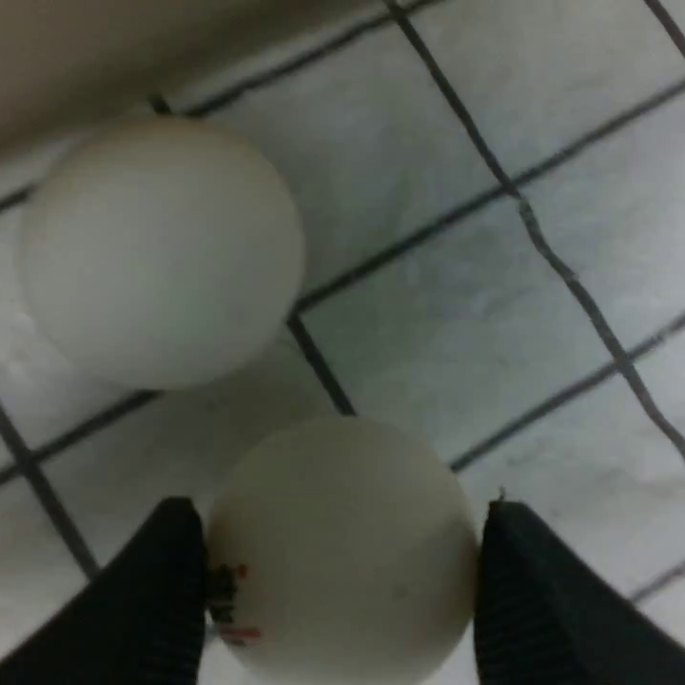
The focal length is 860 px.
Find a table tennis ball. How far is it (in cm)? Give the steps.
Position in the image: (340, 529)
Endpoints: (208, 551), (477, 551)
Span in the image = 477 - 208 = 269 px
Physical span ~ 3.5 cm
Depth = focal length * physical span / span in the image = 860 * 3.5 / 269 = 11.2 cm
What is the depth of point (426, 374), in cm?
14.6
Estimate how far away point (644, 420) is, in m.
0.154
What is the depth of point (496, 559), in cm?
10.6
